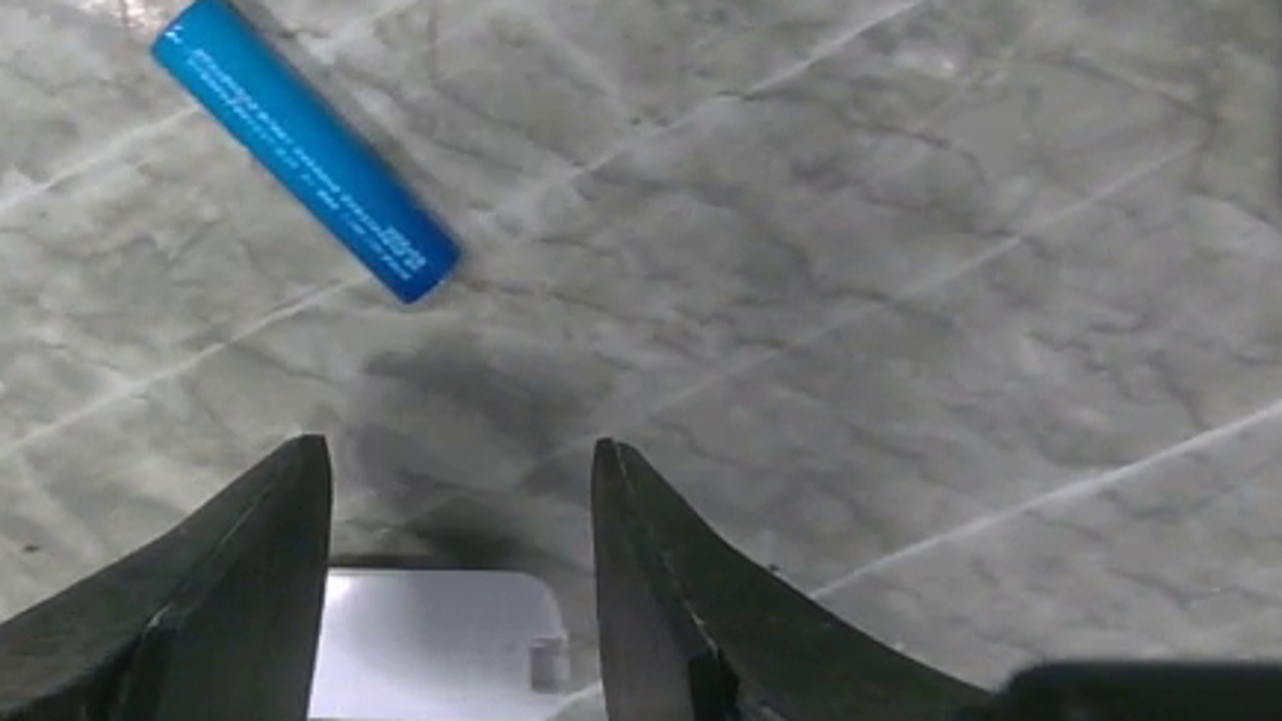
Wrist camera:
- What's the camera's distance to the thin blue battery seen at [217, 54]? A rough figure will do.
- The thin blue battery seen at [217, 54] sits about 5 in away.
